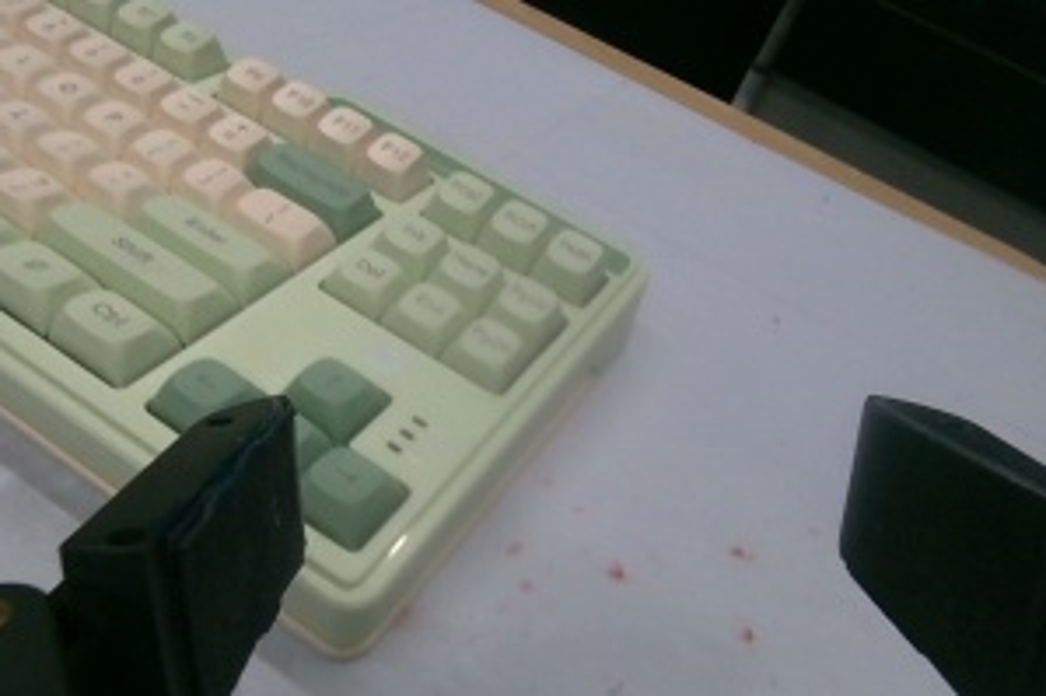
Q1. Answer down or up: on screen, which way is the keyboard seen at (141, 229) from the Ctrl key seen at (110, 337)?
A1. up

Q2. Would you say the Ctrl key is wider than 2 in? Answer yes or no.
A2. no

Q3. Would the Ctrl key have to shift to the right or to the left to be centred horizontally in the shot?
A3. right

